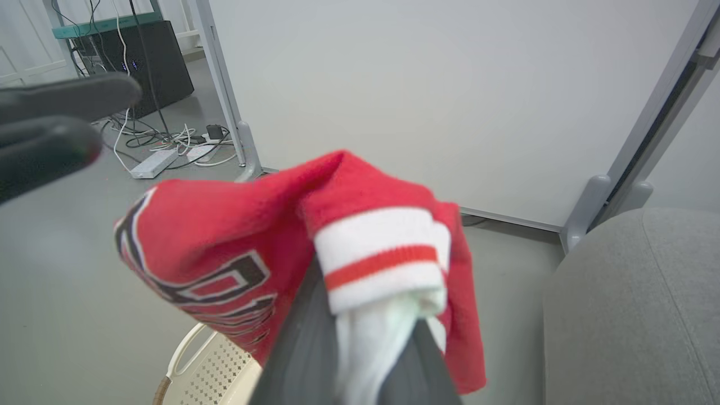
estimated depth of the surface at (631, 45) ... 17.2in
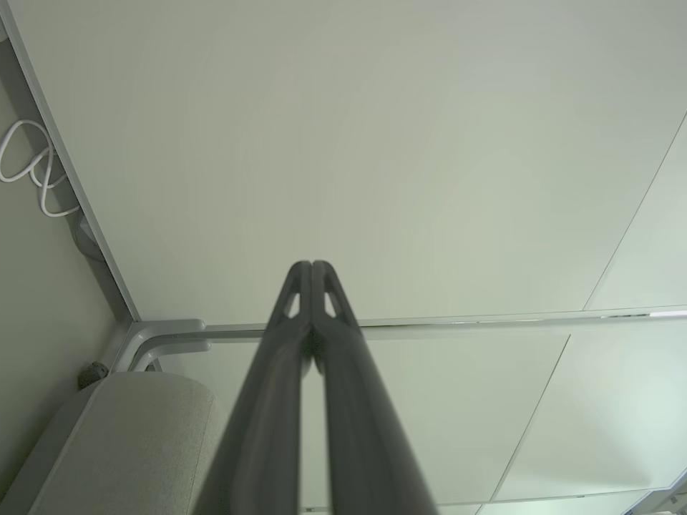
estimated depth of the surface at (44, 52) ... 20.5in
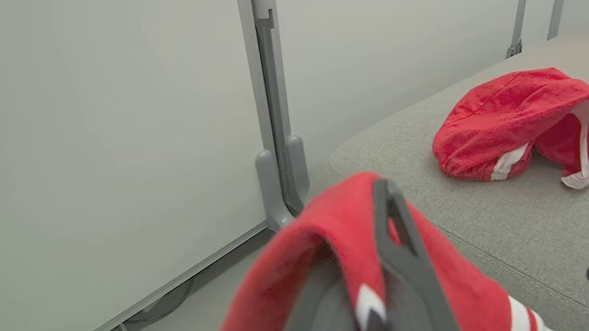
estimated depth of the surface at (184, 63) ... 27.9in
